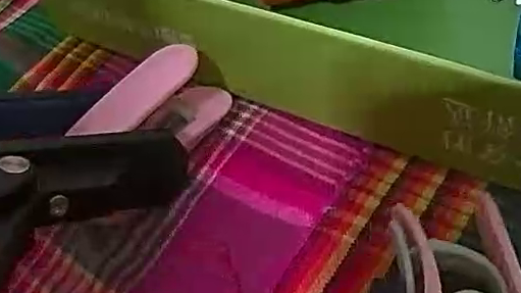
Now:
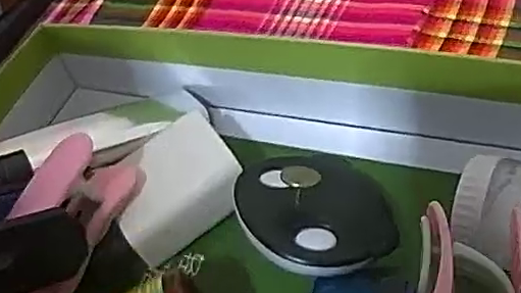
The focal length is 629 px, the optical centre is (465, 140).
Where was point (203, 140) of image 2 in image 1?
out of view
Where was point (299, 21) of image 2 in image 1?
out of view
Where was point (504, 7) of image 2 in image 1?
out of view
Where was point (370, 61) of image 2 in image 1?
out of view
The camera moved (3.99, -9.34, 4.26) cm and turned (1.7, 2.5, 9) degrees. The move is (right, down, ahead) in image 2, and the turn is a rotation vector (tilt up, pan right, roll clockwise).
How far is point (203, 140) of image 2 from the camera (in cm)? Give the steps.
Same point in image 1: out of view, so can't triangulate
Estimated depth ≈ 16.9 cm
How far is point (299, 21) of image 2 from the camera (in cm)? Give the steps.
Same point in image 1: out of view, so can't triangulate
Estimated depth ≈ 23.5 cm
